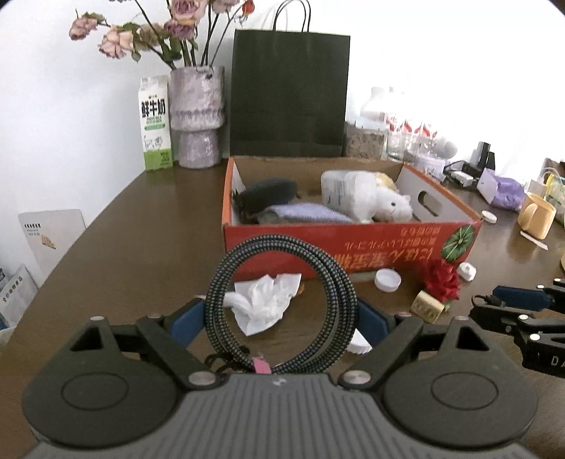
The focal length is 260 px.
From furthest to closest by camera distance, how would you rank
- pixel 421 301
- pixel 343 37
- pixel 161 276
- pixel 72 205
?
pixel 72 205 → pixel 343 37 → pixel 161 276 → pixel 421 301

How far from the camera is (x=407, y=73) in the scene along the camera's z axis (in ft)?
1.92

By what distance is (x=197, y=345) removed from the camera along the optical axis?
204 millimetres

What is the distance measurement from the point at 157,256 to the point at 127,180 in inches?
21.11

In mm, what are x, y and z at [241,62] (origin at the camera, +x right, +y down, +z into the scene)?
(-86, -357, 479)

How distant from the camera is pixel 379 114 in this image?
0.62m

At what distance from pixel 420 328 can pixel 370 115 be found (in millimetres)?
681

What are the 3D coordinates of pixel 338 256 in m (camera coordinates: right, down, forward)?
(0.058, 0.027, 0.267)

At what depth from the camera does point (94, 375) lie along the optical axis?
0.05 m

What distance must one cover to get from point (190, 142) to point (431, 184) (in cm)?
50.9

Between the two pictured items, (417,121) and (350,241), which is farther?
(417,121)

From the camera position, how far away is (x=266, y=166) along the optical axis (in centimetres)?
44.0

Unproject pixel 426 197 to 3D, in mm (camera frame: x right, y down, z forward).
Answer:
(252, -57, 410)

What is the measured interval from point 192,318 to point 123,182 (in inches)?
29.88

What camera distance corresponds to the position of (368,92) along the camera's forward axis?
619 millimetres

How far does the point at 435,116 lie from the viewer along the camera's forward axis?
2.050 feet

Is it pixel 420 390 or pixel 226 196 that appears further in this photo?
pixel 226 196

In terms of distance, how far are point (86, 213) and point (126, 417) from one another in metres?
0.97

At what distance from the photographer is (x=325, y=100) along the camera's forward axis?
1.715 feet

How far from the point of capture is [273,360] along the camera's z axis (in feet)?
0.64

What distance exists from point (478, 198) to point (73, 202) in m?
1.27

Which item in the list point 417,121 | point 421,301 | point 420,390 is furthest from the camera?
point 417,121

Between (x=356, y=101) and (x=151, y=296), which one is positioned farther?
(x=356, y=101)
